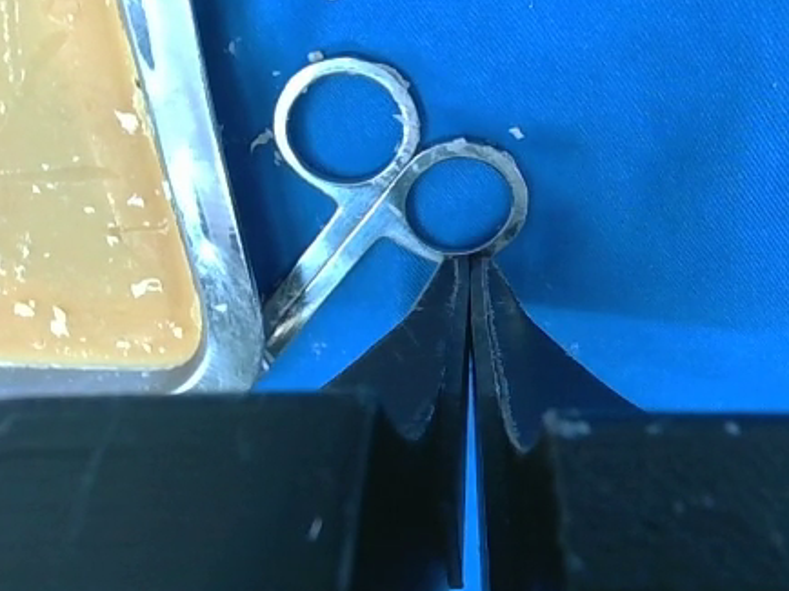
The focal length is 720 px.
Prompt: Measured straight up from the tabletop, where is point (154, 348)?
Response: 0.0 cm

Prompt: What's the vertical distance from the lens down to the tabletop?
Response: 12.5 cm

